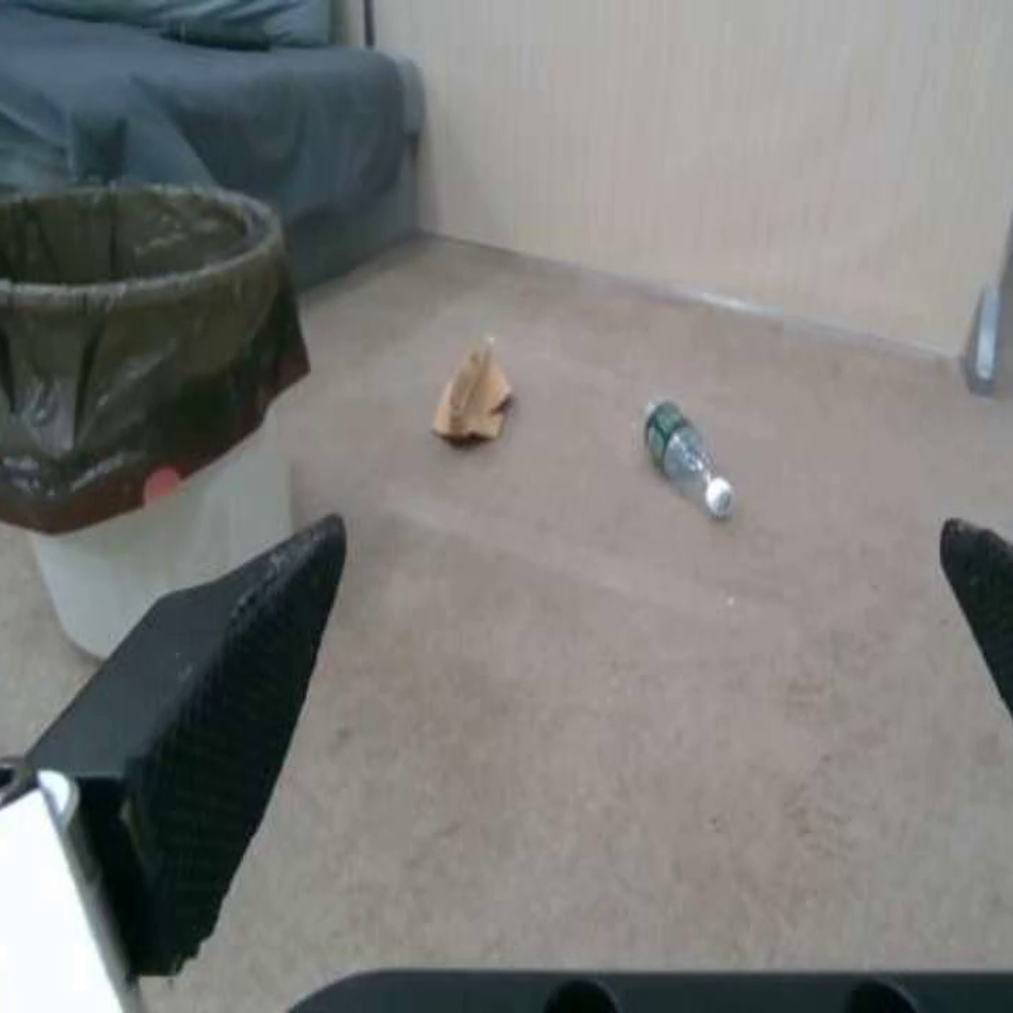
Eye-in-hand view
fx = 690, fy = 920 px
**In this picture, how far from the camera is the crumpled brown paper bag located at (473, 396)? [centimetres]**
95.3

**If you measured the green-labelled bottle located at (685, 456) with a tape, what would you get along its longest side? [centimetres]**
15.3

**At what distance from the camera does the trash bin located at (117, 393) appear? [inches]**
18.1

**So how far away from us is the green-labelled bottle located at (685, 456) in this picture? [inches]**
33.2

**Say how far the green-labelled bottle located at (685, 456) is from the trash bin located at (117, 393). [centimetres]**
58.1

